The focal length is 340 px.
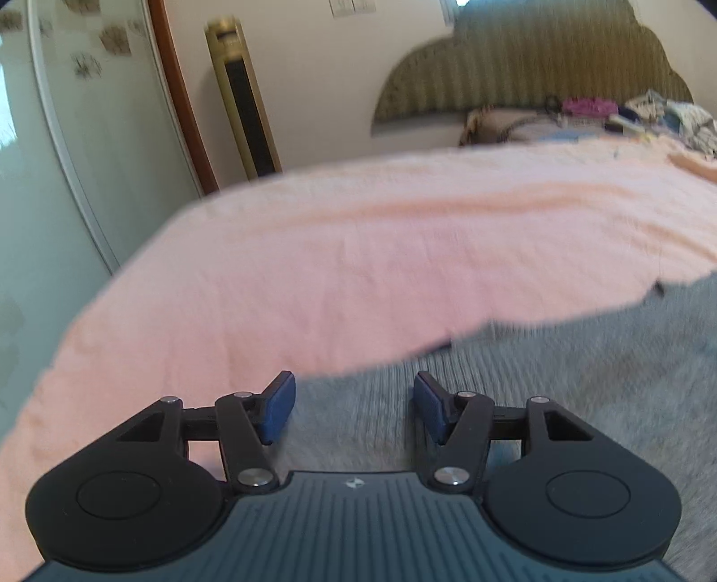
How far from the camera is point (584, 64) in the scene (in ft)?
3.202

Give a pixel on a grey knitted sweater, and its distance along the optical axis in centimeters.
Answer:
(560, 381), 14.0 centimeters

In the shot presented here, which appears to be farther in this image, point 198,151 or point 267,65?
point 198,151

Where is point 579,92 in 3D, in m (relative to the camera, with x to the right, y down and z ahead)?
(1.048, -0.961, 1.067)

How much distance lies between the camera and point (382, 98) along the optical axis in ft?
3.765

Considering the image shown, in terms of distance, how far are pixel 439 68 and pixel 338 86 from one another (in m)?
0.410

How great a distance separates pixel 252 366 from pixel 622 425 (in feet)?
0.712

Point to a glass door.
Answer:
(72, 157)

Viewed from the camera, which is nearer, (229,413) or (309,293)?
(229,413)

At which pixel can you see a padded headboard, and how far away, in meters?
(529,76), 1.054 meters

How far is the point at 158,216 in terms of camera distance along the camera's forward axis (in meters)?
0.994

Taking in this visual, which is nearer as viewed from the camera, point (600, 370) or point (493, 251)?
point (600, 370)

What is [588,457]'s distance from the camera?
57 mm

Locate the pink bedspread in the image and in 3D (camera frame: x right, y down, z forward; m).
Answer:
[381, 269], at (0.023, -0.025, 0.273)

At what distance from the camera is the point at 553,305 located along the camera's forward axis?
0.198 metres

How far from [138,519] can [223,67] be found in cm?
125.0

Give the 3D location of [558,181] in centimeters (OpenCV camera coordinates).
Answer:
(26.5, -15.3, 35.8)

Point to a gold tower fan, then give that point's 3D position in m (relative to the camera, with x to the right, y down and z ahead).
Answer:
(244,99), at (-0.373, -0.691, 0.964)

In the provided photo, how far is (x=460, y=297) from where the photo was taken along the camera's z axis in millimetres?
225

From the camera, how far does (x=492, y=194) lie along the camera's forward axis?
13.89 inches

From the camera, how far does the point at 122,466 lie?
0.054 m

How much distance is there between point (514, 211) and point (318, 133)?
1.149 meters
